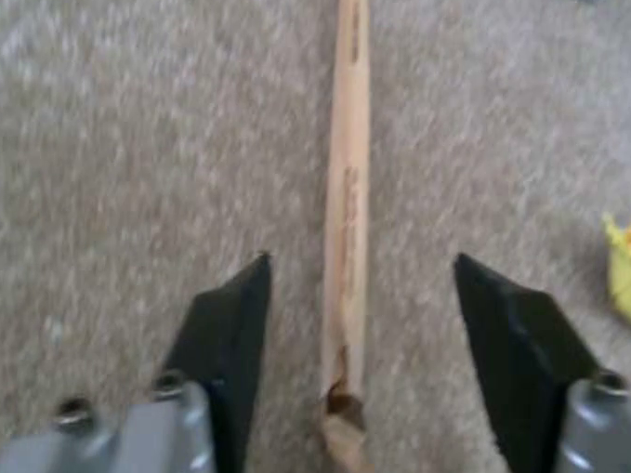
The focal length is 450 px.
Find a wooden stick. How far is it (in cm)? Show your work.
Location: (346, 190)
Opposite edges: (325, 218), (368, 218)
Apparent span = 368 - 325 = 43 px
Actual span ~ 1.6 cm
Distance from the camera = focal length * actual span / apparent span = 450 * 1.6 / 43 = 16.7 cm
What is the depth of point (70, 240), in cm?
14.3
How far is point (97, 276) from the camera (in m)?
0.142
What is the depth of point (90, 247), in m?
0.145
